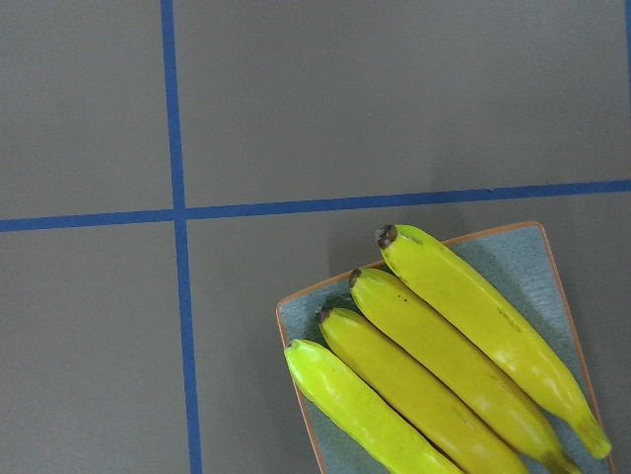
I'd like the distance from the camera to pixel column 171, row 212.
15.7 in
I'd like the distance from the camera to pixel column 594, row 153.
15.9 in
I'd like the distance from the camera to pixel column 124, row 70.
15.6 in
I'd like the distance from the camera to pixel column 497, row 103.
15.8 in
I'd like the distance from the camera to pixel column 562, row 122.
15.9 in
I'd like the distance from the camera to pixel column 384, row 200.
15.8 in
